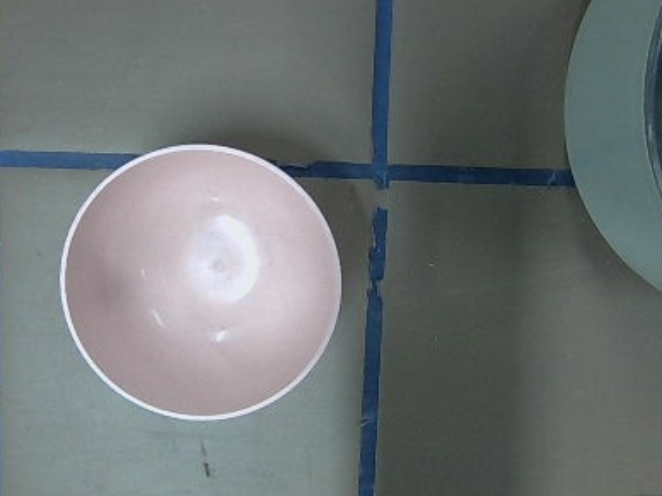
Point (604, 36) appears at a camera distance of 16.0 inches.
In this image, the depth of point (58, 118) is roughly 18.8 inches.
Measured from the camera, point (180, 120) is 18.8 inches away.
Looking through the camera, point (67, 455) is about 19.8 inches away.
